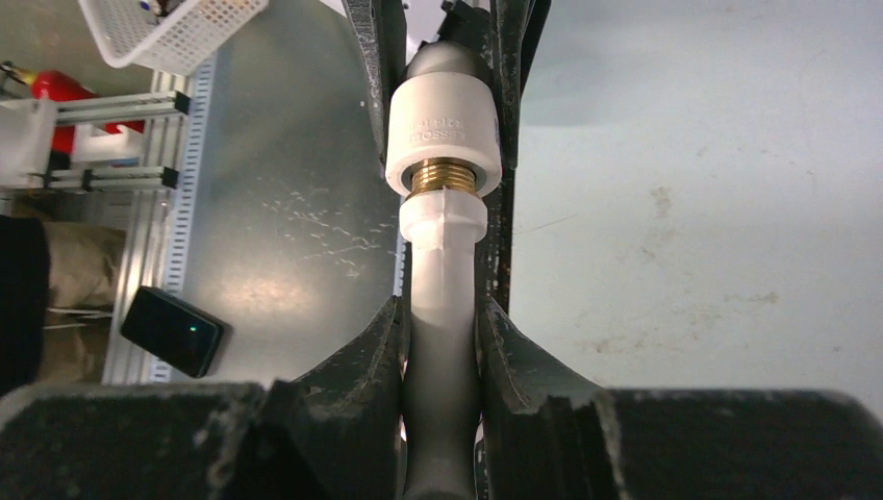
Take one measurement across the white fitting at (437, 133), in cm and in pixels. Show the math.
True size ~ 3.4 cm
Opposite edges: (390, 133), (498, 134)
Apparent size = sqrt((498 - 390)**2 + (134 - 133)**2) = 108 px
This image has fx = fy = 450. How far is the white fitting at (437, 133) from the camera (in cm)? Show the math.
Distance from the camera = focal length * true size / apparent size = 450 * 3.4 / 108 = 14.2 cm
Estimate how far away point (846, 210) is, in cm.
44.8
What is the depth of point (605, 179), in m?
0.52
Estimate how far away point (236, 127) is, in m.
0.67
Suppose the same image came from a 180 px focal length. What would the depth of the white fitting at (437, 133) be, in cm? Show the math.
Distance from the camera = focal length * true size / apparent size = 180 * 3.4 / 108 = 5.7 cm
